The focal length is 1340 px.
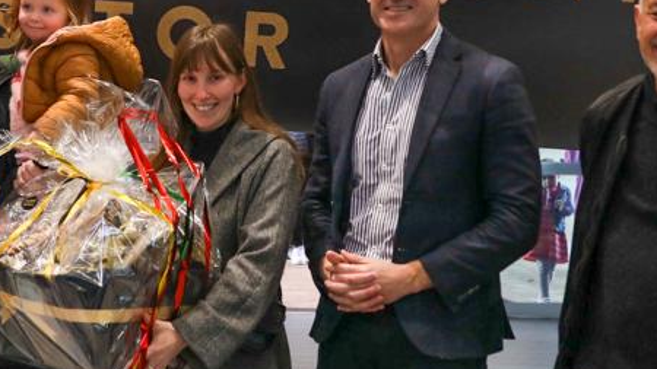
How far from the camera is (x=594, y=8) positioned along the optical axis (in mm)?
3469

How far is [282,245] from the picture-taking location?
2.78m

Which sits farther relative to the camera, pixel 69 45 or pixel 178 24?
pixel 178 24

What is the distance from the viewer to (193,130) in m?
2.88

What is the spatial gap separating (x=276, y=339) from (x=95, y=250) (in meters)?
0.58

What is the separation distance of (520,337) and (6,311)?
7.21 feet

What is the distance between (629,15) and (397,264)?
1.14 m

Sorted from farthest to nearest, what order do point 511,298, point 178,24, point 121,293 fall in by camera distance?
point 511,298 → point 178,24 → point 121,293

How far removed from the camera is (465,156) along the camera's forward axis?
277 centimetres

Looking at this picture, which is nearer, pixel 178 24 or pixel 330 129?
pixel 330 129

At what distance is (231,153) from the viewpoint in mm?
2822

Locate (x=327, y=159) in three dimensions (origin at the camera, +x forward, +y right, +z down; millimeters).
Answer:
(2948, -1, -54)

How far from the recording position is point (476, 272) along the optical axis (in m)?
2.73

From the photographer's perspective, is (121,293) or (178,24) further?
(178,24)

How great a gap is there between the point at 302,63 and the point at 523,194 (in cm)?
95

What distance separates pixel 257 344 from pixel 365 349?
227mm

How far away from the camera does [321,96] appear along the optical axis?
2.98 metres

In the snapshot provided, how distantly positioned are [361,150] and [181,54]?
424 millimetres

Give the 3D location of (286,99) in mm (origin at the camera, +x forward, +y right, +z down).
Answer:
(3528, -108, -221)

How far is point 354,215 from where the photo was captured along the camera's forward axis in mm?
2849

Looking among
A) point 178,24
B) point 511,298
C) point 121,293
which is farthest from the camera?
point 511,298

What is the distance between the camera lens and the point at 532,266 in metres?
4.16

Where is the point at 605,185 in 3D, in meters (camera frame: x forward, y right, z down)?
(2.64, 0.55, 0.00)
